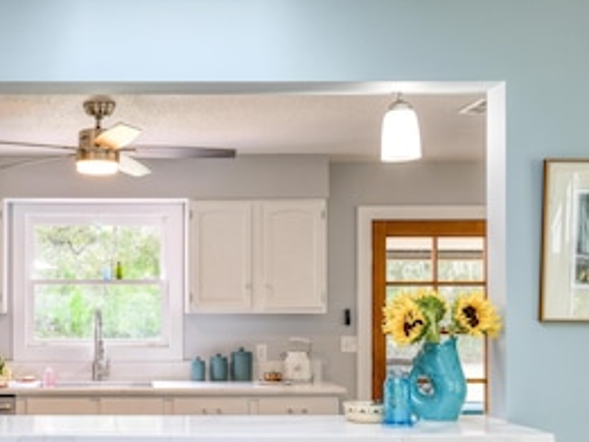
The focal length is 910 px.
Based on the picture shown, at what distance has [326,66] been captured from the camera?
8.70 ft

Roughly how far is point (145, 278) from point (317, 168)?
1351mm

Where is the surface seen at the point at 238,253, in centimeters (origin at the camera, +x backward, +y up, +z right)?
(-599, -22, -37)

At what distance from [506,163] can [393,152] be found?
402mm

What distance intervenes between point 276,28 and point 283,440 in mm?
1155

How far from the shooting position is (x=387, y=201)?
6.56 metres

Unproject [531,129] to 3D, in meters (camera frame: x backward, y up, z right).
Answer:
(-2.73, 0.25, 0.65)

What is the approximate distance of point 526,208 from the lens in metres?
2.72

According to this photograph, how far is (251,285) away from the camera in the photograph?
5.99 m

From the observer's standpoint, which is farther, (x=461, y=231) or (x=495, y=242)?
(x=461, y=231)

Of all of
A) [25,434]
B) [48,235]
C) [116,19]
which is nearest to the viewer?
[25,434]

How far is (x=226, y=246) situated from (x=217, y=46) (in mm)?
3436

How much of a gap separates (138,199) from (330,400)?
5.93 ft

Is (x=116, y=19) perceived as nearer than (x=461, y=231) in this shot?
Yes

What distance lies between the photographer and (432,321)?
8.14 ft

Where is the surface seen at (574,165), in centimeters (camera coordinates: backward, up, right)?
(-272, 14, 76)

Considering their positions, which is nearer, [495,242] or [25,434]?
[25,434]

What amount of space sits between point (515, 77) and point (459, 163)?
392cm

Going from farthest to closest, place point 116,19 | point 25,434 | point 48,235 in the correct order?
point 48,235
point 116,19
point 25,434

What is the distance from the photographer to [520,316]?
8.80 feet

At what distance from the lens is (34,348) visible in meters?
5.89

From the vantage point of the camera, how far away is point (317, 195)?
612 cm

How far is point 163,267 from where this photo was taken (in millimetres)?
6127
